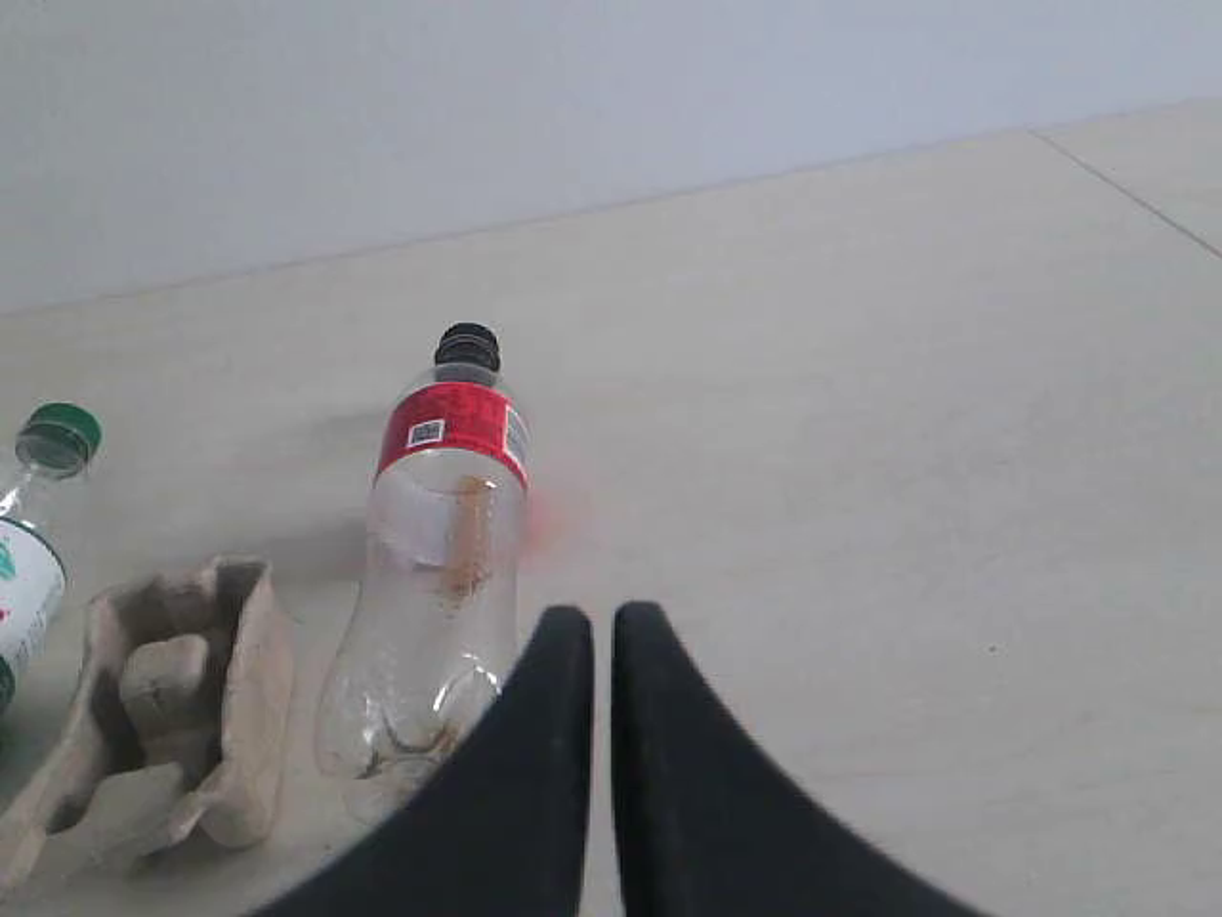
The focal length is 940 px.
Does a 1.4 inches opening suffice to grasp the red-label bottle across its width? True or false? False.
What's the spatial distance between the red-label bottle at [436, 554] and the table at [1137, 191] in inches? Roughly is fine. Digits only. 19
Okay, the red-label bottle versus the table: which one's closer to the camera? red-label bottle
